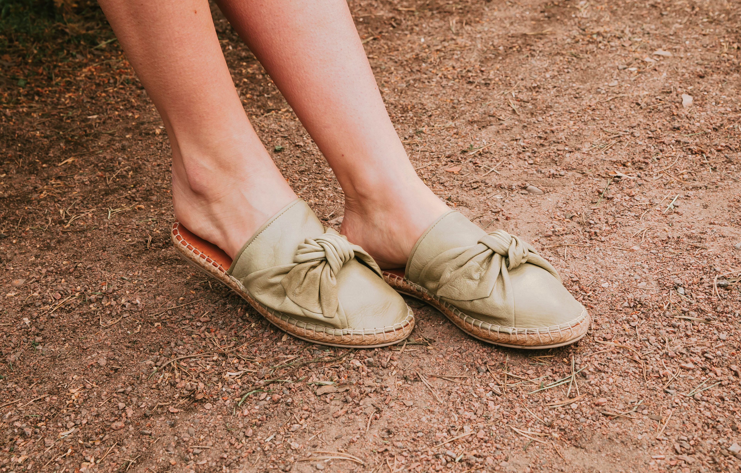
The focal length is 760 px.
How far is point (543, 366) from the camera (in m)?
0.695
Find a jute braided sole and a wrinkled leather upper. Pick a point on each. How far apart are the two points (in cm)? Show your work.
Jute braided sole: pixel (275, 317), depth ≈ 72.8 cm
Wrinkled leather upper: pixel (315, 274), depth ≈ 68.9 cm
Offset in the image plane ≈ 6.0 cm
Depth offset = 72.8 − 68.9 = 3.9 cm
Total distance = √(offset in the image plane² + depth offset²) = √(6.0² + 3.9²) = 7.2 cm
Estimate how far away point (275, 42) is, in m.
0.722
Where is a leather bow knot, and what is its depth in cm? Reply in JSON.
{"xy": [482, 267], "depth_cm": 69.5}
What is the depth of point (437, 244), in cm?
71.0
